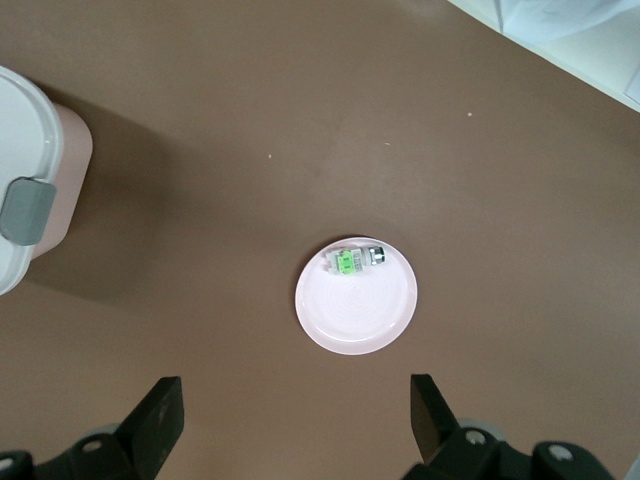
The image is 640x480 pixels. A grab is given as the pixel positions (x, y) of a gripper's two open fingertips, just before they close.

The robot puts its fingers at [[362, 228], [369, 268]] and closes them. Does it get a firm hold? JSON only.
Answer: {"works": true}

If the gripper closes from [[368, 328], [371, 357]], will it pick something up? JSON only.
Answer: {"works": true}

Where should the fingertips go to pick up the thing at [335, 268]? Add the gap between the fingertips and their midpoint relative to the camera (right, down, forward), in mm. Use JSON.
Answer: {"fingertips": [[297, 328], [315, 318]], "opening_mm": 33, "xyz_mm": [-24, 125, 590]}

